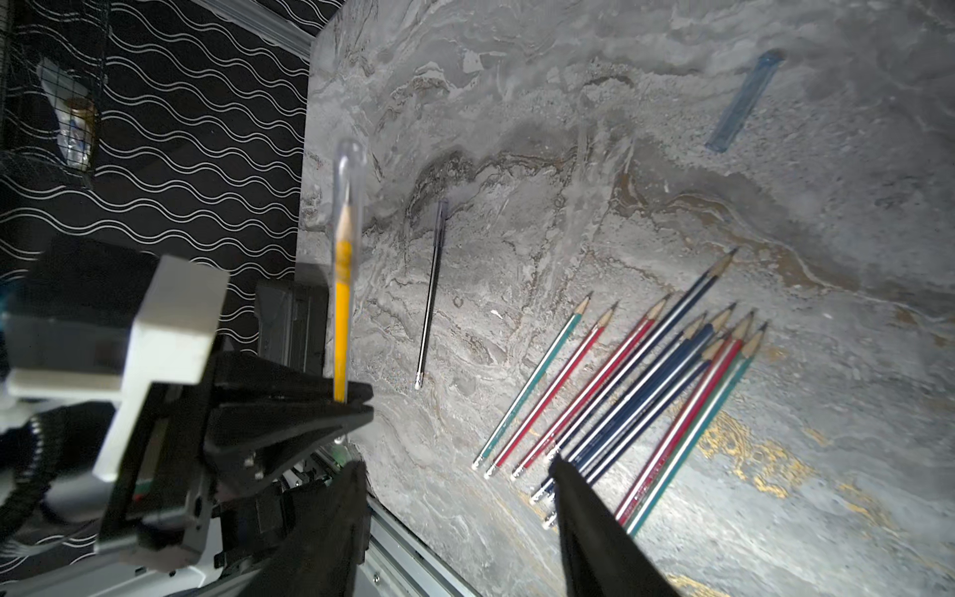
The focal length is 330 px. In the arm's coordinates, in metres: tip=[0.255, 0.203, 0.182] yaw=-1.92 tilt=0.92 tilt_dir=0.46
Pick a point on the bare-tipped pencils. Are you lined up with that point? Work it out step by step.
Bare-tipped pencils: pixel (645, 387)
Spot straight below the gripper: (645, 401)
Gap right in the image ≈ 0.001 m
Gap up in the image ≈ 0.008 m
Image right, in the arm's axes = (cos(yaw), sin(yaw)) = (cos(-1.92), sin(-1.92)) = (-0.342, -0.940)
Image up, in the arm's axes = (-sin(yaw), cos(yaw)) = (0.940, -0.342)
Move = gap right * image right + gap up * image up = 0.001 * (-0.342, -0.940) + 0.008 * (0.940, -0.342) = (0.007, -0.004) m
Goal = tip + move = (0.255, 0.203) + (0.007, -0.004) = (0.262, 0.199) m
Distance to move = sqrt(0.007^2 + (-0.004)^2) = 0.008 m
Lined up (within 0.02 m)? 0.008 < 0.02, so yes
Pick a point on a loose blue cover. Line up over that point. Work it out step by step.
Loose blue cover: pixel (747, 97)
Spot straight below the gripper: (645, 401)
Gap right in the image ≈ 0.064 m
Gap up in the image ≈ 0.168 m
Image right, in the arm's axes = (cos(yaw), sin(yaw)) = (cos(-1.92), sin(-1.92)) = (-0.342, -0.940)
Image up, in the arm's axes = (-sin(yaw), cos(yaw)) = (0.940, -0.342)
Move = gap right * image right + gap up * image up = 0.064 * (-0.342, -0.940) + 0.168 * (0.940, -0.342) = (0.136, -0.118) m
Goal = tip + move = (0.255, 0.203) + (0.136, -0.118) = (0.391, 0.085) m
Distance to move = sqrt(0.136^2 + (-0.118)^2) = 0.180 m
Lined up before the move (within 0.02 m)? 0.180 >= 0.02, so no
